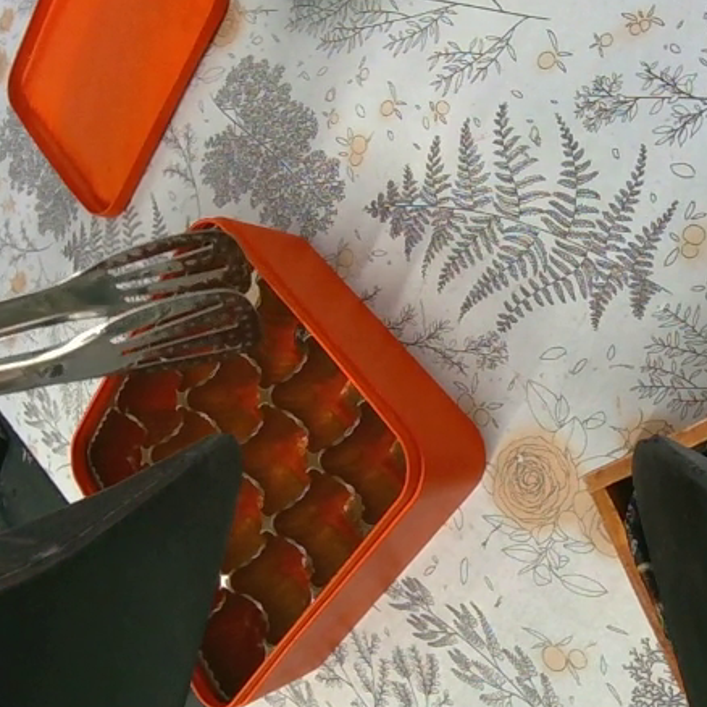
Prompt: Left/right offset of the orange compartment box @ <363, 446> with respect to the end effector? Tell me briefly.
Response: That's 0.035 m left.

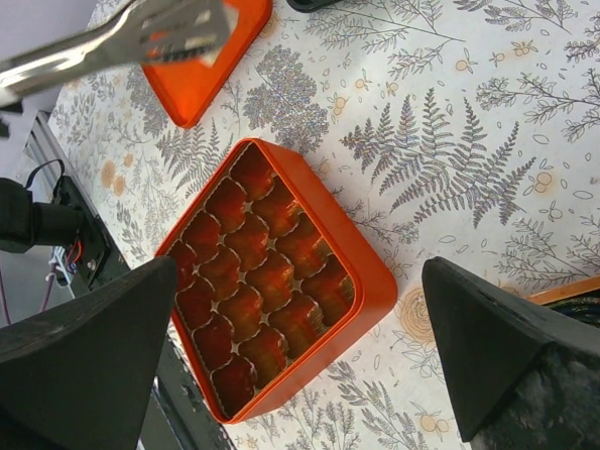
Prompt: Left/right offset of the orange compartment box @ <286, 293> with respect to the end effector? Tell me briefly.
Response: That's 0.011 m left.

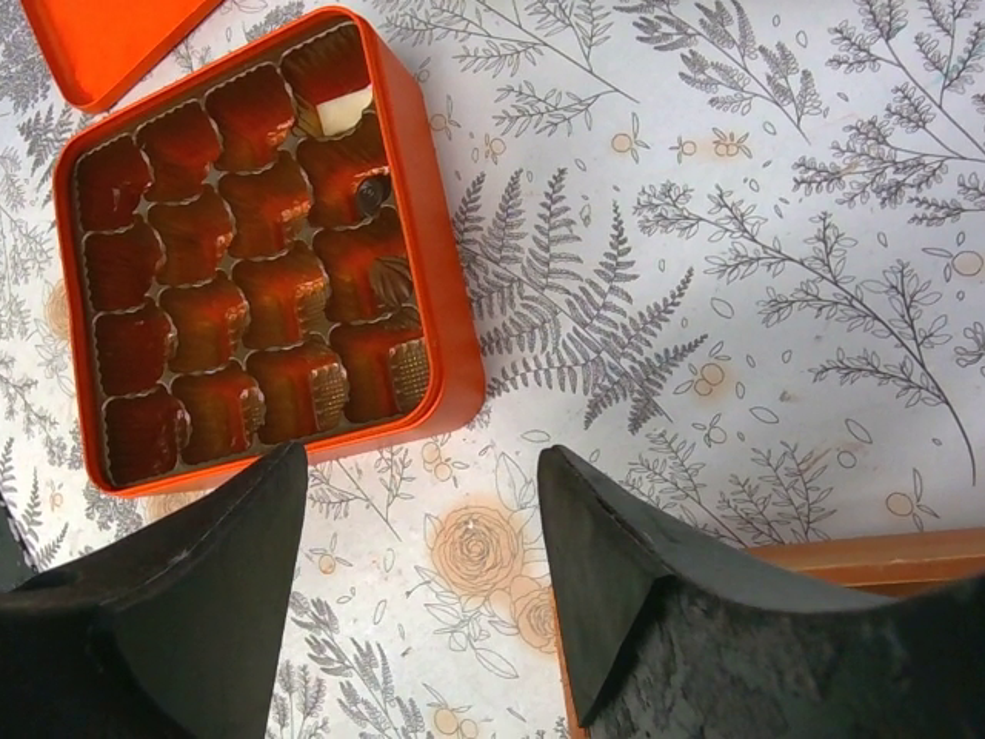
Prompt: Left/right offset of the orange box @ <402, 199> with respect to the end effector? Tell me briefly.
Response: That's 0.008 m left.

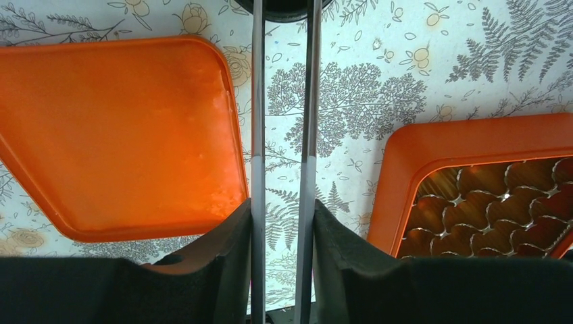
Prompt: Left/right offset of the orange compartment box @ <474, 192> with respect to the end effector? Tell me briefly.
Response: That's 0.166 m right.

